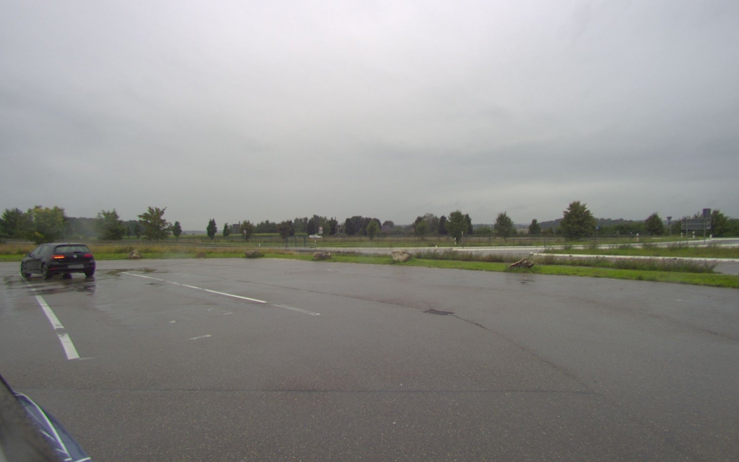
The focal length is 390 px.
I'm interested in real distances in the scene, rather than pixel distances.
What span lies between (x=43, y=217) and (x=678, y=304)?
7046 cm

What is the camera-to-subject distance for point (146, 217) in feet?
240

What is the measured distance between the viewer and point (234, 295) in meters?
10.2

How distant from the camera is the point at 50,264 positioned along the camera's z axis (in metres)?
15.3

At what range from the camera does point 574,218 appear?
2132 inches

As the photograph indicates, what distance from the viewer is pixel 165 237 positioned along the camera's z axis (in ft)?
255

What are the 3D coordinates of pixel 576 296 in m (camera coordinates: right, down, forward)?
(4.40, 1.34, 8.43)

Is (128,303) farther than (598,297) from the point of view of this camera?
Yes

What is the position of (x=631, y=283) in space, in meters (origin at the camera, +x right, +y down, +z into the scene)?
(6.43, 1.26, 9.79)

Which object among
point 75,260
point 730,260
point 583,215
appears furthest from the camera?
point 583,215

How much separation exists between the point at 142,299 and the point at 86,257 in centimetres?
890

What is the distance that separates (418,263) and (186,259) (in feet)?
60.4

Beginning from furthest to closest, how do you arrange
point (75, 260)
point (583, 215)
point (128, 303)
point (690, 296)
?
point (583, 215)
point (75, 260)
point (128, 303)
point (690, 296)

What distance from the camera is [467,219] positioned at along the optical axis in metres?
54.0

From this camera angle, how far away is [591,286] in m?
9.85

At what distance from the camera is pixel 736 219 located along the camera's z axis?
80900 millimetres

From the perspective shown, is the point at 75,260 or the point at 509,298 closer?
the point at 509,298

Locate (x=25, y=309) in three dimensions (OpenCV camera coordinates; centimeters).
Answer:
(-757, 168, 854)

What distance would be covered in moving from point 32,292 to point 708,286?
18.2 m

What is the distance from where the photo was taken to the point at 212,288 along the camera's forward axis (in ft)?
37.9

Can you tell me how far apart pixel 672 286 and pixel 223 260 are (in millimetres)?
23522

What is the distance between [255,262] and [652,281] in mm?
18301
